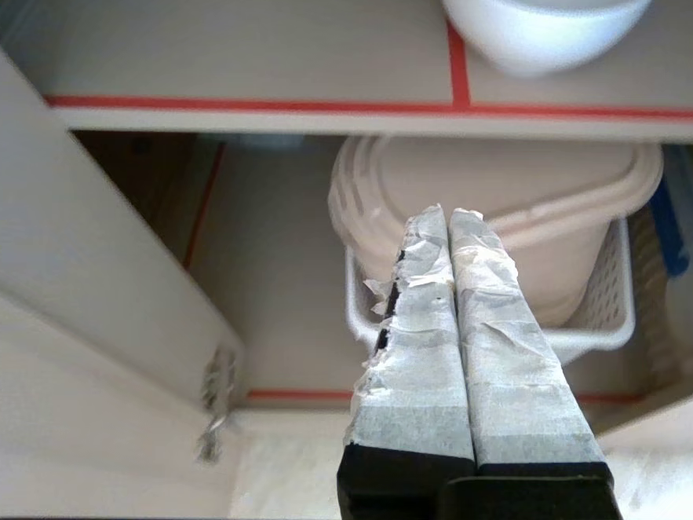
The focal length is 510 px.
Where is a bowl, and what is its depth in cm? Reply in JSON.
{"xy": [541, 18], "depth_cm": 22.4}
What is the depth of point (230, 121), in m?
0.273
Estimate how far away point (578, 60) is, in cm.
26.8
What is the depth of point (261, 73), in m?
0.272
